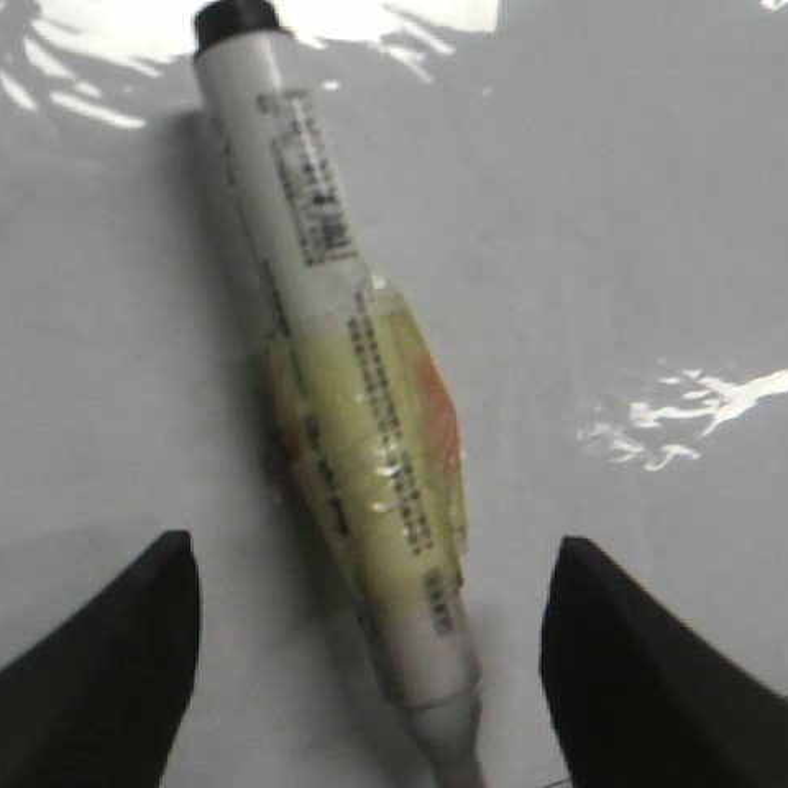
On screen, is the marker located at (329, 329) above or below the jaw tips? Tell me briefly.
In the camera image, the marker located at (329, 329) is above the jaw tips.
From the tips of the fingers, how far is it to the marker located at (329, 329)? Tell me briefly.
The distance from the fingertips to the marker located at (329, 329) is 0.04 m.
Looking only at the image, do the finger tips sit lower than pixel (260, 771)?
No.
